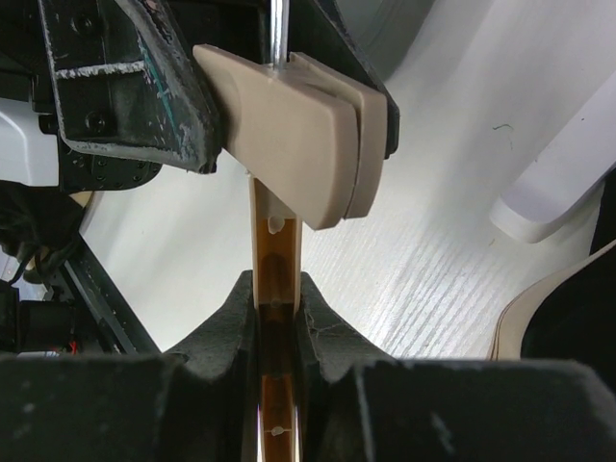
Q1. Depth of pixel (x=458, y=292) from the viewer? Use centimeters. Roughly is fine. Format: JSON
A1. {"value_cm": 25}

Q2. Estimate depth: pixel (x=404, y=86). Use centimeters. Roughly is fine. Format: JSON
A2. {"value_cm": 29}

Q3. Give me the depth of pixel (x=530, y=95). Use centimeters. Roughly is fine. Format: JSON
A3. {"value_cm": 24}

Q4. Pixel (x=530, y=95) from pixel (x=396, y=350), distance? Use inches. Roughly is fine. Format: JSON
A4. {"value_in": 7}

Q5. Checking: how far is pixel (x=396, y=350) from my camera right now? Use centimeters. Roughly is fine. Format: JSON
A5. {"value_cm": 27}

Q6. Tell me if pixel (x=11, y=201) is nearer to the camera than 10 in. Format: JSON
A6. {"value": false}

